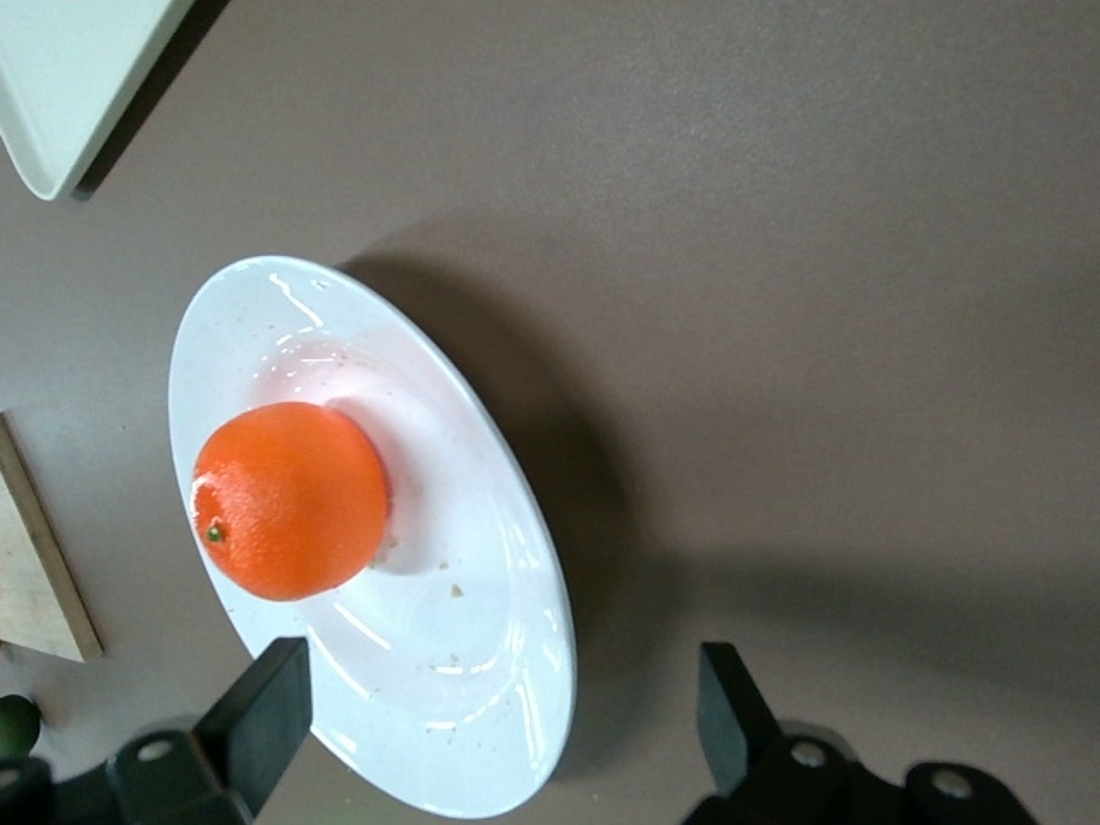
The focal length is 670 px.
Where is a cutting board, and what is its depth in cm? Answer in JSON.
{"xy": [43, 617], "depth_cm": 63.5}
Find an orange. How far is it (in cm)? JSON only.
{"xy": [287, 482], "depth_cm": 23.2}
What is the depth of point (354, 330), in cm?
22.8
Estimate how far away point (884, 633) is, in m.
0.172
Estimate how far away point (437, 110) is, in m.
0.206
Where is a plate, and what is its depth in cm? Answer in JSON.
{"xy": [440, 652], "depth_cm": 28.3}
